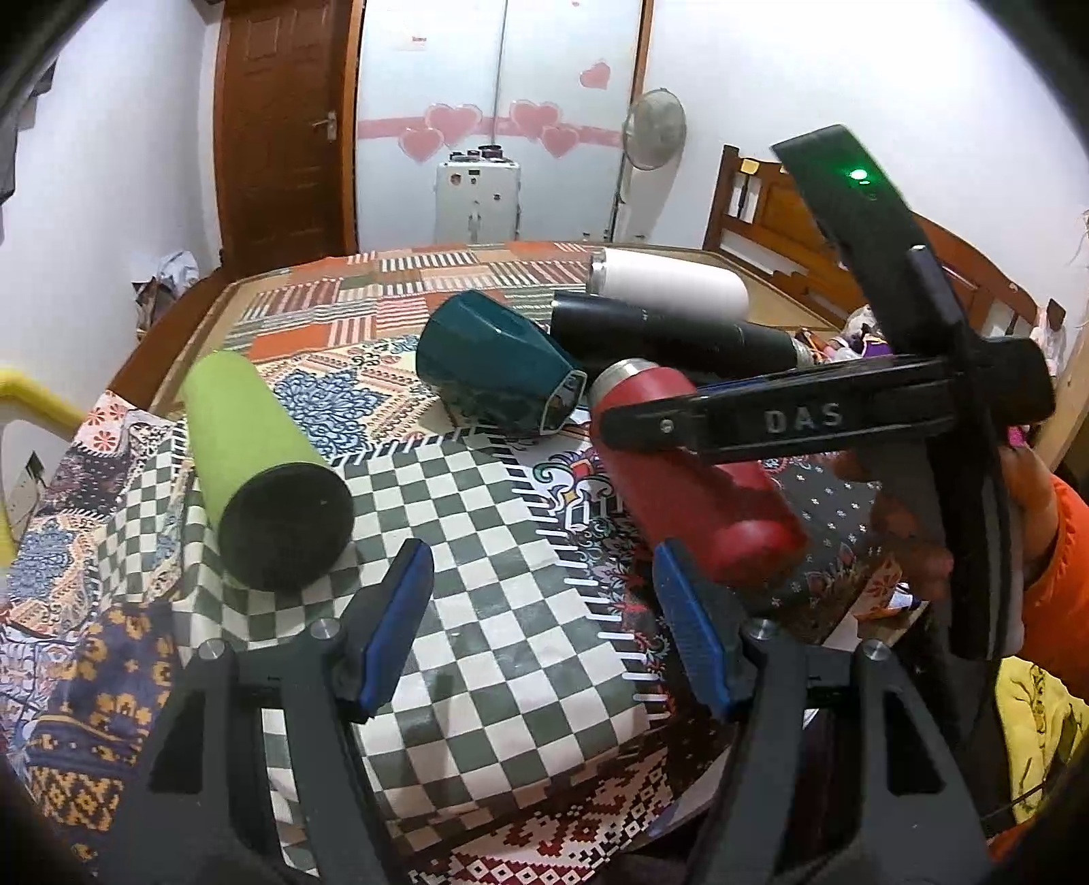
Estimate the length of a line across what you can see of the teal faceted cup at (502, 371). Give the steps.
Real span ≈ 10.2 cm
Edges: (427, 320), (568, 416)
Span in the image = √((568 - 427)² + (416 - 320)²) = 171 px
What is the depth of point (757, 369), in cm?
27.4
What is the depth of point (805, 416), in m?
0.10
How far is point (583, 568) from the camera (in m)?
0.18
